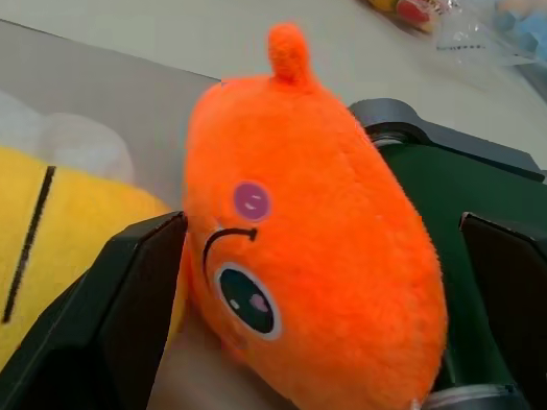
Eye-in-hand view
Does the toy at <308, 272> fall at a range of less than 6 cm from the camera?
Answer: No.
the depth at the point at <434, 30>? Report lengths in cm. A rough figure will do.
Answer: 42 cm.
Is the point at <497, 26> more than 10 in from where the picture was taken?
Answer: Yes.
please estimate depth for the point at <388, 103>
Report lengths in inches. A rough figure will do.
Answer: 6 in.
